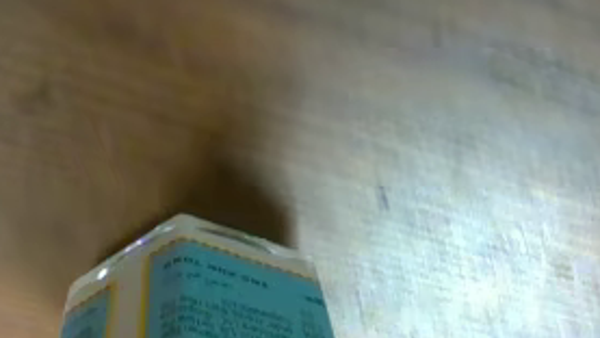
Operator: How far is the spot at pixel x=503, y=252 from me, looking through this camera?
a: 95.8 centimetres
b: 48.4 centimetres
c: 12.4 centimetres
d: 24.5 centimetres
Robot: c: 12.4 centimetres
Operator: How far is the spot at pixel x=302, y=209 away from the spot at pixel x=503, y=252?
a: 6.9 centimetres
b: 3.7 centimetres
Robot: b: 3.7 centimetres
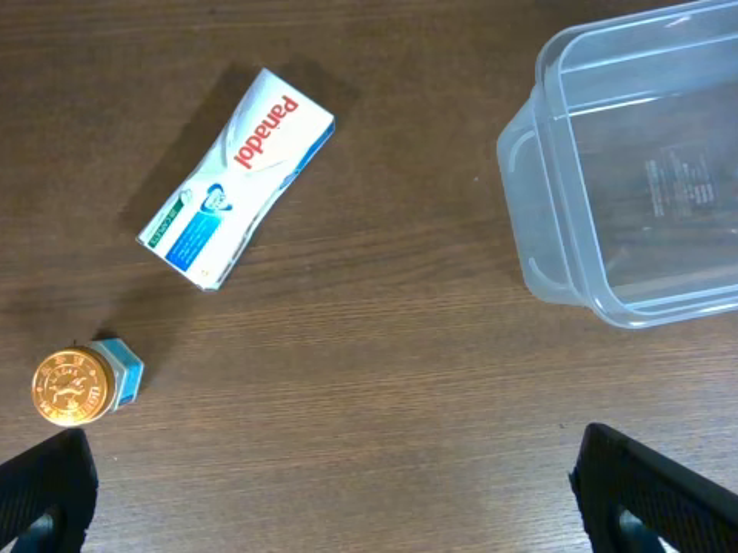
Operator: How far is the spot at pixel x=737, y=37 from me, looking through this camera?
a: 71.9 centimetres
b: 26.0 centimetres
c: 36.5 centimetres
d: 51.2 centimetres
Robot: b: 26.0 centimetres
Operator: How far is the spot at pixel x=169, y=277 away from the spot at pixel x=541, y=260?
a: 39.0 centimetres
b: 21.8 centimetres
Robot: b: 21.8 centimetres
